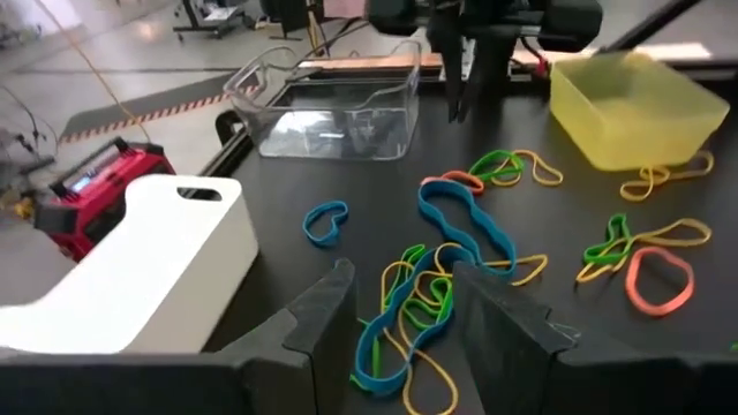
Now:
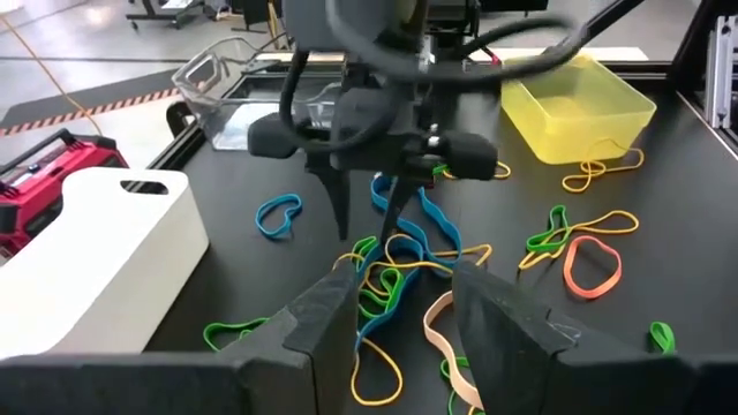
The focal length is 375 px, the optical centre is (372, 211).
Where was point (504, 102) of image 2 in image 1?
[553, 105]
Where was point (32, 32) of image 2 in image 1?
[92, 47]
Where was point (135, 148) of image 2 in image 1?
[181, 154]
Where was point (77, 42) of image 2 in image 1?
[130, 54]
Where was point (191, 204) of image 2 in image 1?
[243, 210]
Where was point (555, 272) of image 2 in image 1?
[616, 286]
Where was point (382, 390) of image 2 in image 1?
[436, 403]
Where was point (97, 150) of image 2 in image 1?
[147, 156]
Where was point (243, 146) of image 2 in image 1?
[290, 153]
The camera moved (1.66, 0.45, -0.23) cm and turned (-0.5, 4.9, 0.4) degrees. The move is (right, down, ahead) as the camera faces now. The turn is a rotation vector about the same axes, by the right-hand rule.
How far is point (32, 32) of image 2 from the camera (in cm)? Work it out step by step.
Match in image 1: (92, 47)
Lens distortion: small
Corrected for the turn = (92, 47) rotated by (0.5, -4.9, -0.4) degrees = (36, 33)
Parallax in x = 36 - 32 = 4 px, too small to triangulate
Depth ≈ 407.7 cm
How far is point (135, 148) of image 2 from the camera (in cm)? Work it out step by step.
Match in image 1: (181, 154)
Lens distortion: small
Corrected for the turn = (181, 154) rotated by (0.5, -4.9, -0.4) degrees = (138, 149)
Parallax in x = 138 - 135 = 3 px, too small to triangulate
Depth ≈ 220.5 cm
